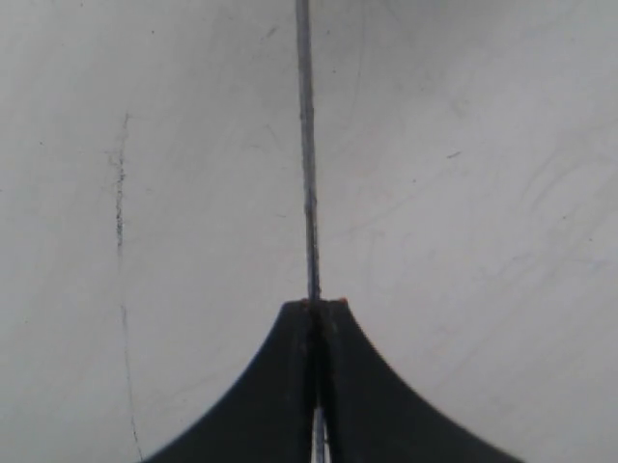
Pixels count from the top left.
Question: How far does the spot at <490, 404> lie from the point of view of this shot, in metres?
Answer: 0.196 metres

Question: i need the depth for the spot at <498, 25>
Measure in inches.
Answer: 6.5 inches

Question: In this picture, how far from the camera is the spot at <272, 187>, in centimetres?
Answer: 19.9 centimetres

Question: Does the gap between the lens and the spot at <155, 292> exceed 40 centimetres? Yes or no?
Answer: no

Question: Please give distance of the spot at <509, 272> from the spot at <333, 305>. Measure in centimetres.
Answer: 10.0 centimetres

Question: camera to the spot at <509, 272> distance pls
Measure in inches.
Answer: 7.2 inches

